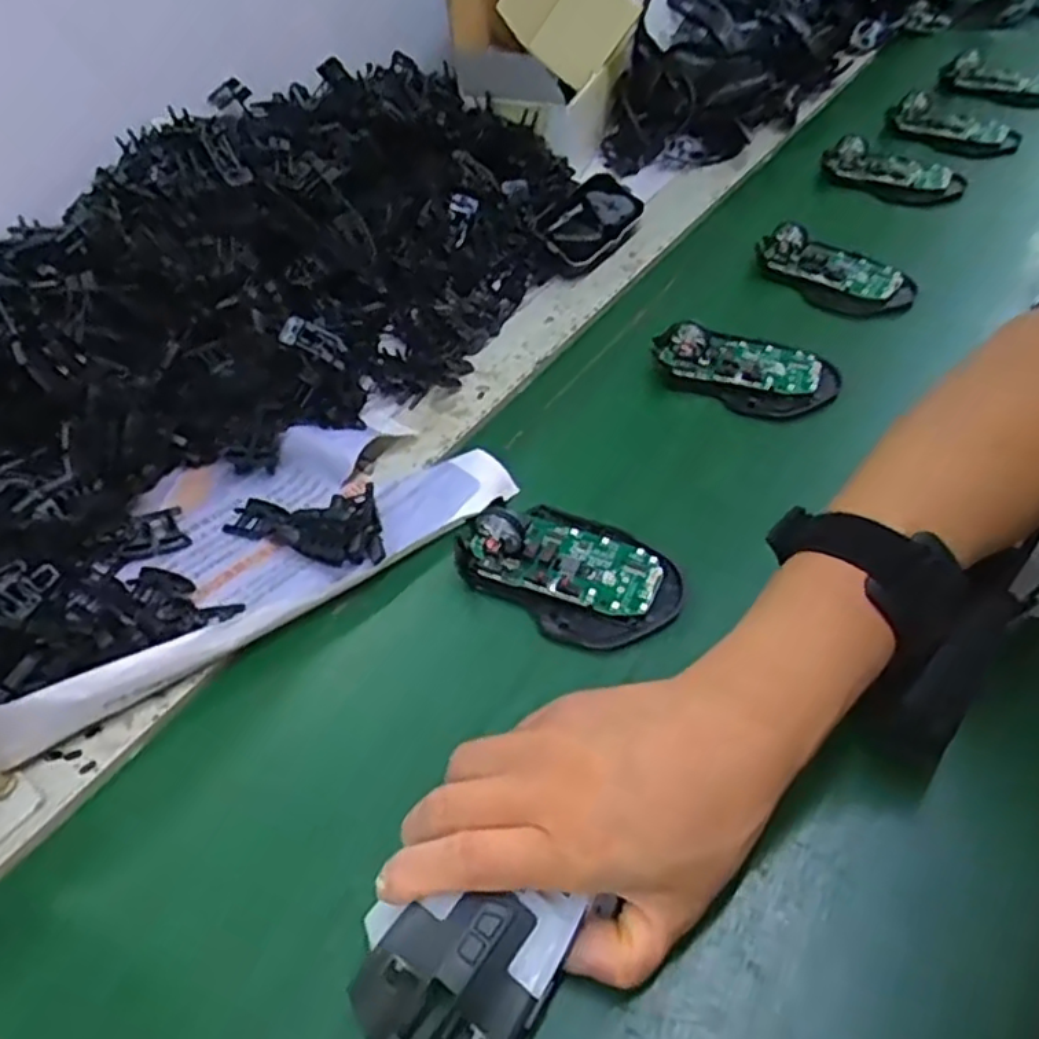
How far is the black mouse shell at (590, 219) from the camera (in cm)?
63.3
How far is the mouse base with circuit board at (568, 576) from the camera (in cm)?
41.1
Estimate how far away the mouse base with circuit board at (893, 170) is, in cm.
73.1
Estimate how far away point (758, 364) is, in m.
0.507
